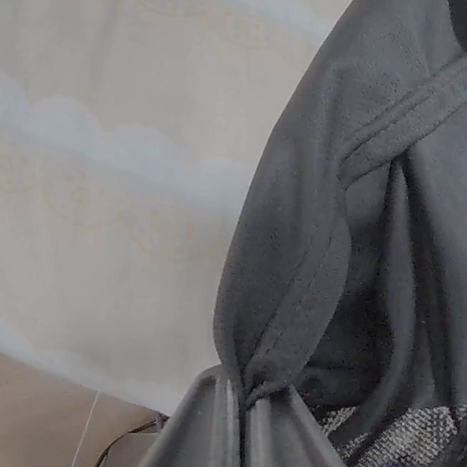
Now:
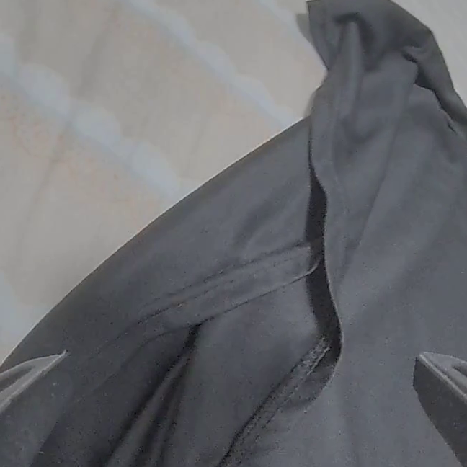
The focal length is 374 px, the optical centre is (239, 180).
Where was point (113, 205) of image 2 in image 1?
[190, 22]
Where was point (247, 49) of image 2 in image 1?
out of view
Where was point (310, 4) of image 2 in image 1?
out of view
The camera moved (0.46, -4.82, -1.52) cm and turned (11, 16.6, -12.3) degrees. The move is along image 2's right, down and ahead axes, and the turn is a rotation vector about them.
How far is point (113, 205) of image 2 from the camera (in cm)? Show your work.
Same point in image 1: (190, 22)
Lens distortion: too large to triangulate
Depth by eye ≈ 14.3 cm
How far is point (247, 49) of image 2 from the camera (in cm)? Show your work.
Same point in image 1: out of view, so can't triangulate
Depth by eye ≈ 21.4 cm
